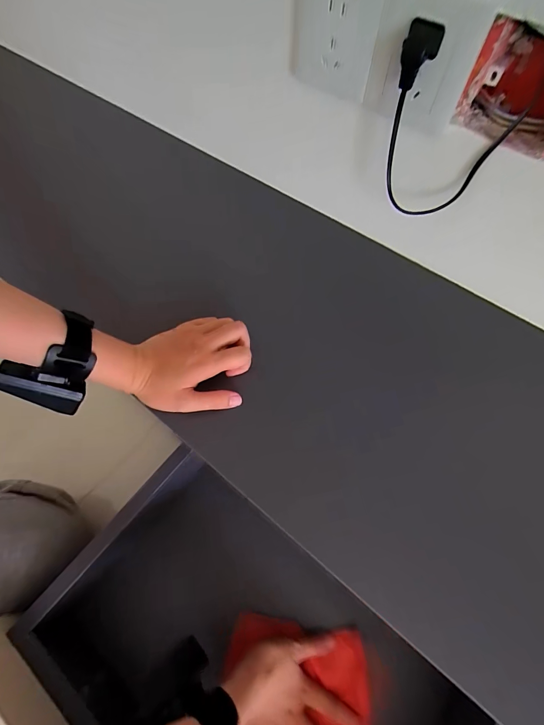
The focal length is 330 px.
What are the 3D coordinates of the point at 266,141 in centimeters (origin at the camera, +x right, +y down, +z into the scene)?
(-0.7, -30.4, 46.0)

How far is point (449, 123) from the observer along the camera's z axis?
31.5 centimetres

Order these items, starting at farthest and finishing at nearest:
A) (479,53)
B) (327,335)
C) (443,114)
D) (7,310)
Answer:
(327,335) → (443,114) → (479,53) → (7,310)

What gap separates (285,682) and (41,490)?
38.2 cm

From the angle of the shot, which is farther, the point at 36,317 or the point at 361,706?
the point at 361,706

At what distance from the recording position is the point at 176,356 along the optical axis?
0.326m

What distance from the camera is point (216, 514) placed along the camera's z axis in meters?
0.489

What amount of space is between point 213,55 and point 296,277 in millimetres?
328

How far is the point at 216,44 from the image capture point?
239 millimetres

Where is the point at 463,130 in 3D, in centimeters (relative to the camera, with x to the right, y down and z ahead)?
(18.1, -21.9, 31.6)

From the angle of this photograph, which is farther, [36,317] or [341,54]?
[341,54]

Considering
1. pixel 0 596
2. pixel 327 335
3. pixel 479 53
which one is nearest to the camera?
pixel 479 53

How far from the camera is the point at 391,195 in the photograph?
374mm

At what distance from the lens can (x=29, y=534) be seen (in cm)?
38.8

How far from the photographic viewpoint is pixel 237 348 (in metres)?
0.341

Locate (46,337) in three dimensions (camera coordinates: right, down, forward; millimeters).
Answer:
(-173, -19, 256)

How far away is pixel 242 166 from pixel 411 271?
1.000ft

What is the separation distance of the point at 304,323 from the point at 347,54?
34.1cm

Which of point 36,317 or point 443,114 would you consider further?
point 443,114

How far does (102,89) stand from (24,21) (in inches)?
5.72

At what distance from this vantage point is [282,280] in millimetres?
580

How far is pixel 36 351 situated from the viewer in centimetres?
25.7

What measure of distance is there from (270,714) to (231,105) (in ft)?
2.113
